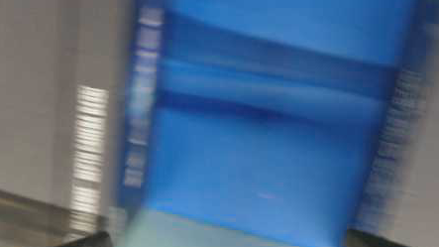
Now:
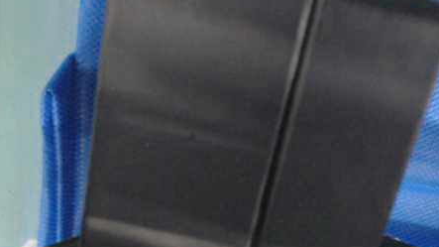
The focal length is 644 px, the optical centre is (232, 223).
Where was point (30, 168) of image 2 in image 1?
out of view
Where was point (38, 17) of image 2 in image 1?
out of view
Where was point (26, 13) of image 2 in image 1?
out of view
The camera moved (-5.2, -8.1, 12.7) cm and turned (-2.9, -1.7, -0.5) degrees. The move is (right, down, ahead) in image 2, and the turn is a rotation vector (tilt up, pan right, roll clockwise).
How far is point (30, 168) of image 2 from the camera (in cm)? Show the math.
Match in image 1: out of view, so can't triangulate
Depth ≈ 17.3 cm
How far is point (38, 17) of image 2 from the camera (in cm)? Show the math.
Match in image 1: out of view, so can't triangulate
Depth ≈ 15.3 cm
